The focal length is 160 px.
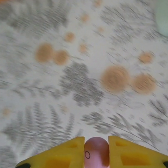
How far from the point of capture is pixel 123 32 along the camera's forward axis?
0.250 m

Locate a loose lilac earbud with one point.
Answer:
[96,157]

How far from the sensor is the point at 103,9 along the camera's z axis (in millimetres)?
275

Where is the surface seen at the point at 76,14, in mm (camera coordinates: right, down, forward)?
(-13, -127, 297)

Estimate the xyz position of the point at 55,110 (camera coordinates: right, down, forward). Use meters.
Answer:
(-0.046, 0.043, 0.268)

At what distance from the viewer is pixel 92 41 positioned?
269 mm

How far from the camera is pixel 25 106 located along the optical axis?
0.296 metres

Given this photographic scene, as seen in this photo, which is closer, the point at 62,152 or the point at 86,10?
the point at 62,152

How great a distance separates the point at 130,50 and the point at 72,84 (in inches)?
4.15

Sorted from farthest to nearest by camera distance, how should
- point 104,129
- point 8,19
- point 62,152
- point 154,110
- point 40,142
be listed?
1. point 8,19
2. point 40,142
3. point 104,129
4. point 154,110
5. point 62,152

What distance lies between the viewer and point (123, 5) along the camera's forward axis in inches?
10.27

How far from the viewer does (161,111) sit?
0.662 ft

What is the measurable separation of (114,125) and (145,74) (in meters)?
0.083

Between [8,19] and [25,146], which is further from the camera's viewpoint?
[8,19]

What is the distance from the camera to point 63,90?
0.888 ft

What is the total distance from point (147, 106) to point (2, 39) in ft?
1.088

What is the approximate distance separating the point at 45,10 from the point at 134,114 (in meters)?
0.267

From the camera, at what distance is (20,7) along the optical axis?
0.368 m
